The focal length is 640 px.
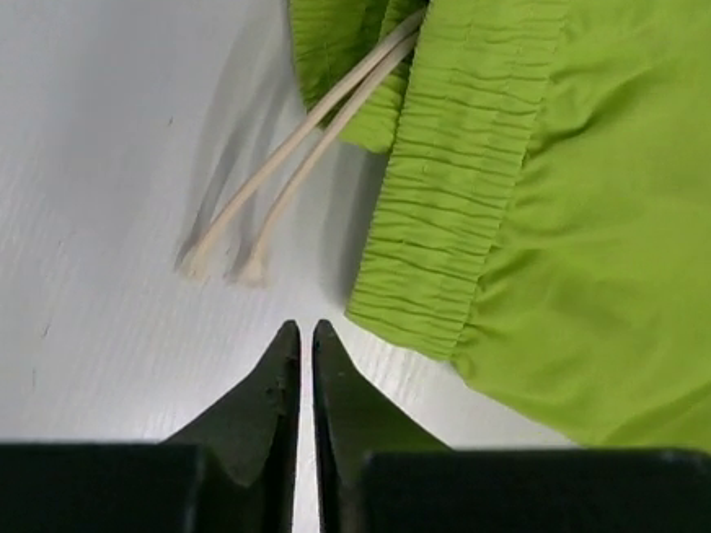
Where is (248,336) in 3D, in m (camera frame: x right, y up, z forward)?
(-0.045, -0.029, 0.264)

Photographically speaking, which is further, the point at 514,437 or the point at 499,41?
the point at 514,437

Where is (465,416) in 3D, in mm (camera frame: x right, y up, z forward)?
(50, -68, 294)

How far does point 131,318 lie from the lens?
0.25 metres

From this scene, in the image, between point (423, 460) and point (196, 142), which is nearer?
point (423, 460)

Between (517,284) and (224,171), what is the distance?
0.12 meters

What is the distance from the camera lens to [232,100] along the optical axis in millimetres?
250

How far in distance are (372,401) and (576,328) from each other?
0.624 feet

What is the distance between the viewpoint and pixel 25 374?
9.51 inches

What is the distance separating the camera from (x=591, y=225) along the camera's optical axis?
0.25m

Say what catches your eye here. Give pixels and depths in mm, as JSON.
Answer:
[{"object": "drawstring", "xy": [312, 162], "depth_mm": 237}]

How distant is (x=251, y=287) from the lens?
262mm

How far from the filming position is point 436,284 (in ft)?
0.77

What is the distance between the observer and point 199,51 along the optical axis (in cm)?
24.4

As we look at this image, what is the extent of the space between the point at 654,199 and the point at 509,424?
0.12 metres

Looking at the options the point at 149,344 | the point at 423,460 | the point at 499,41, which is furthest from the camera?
the point at 149,344

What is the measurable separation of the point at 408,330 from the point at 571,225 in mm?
75

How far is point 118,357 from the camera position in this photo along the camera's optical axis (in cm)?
25.0
